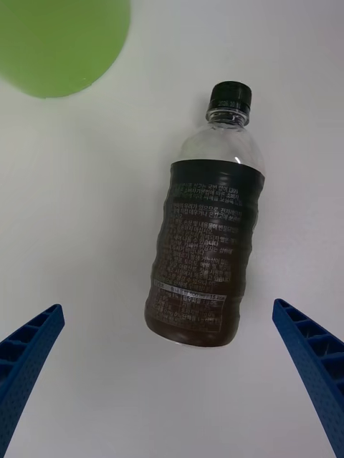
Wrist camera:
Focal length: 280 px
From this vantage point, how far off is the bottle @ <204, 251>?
0.18 m

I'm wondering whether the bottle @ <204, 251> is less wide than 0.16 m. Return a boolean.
true

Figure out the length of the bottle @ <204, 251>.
0.18 m

